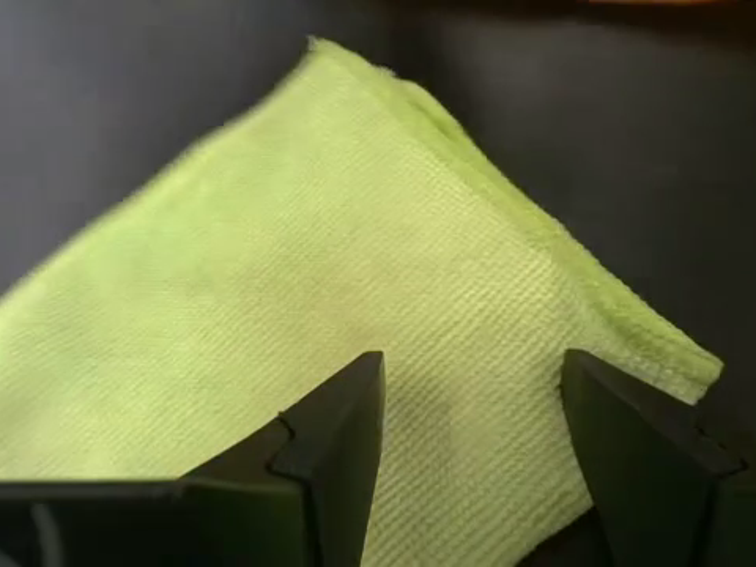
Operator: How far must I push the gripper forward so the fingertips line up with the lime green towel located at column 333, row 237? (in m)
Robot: 0.05 m.
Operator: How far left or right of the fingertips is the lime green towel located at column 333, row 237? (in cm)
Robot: 4 cm left.
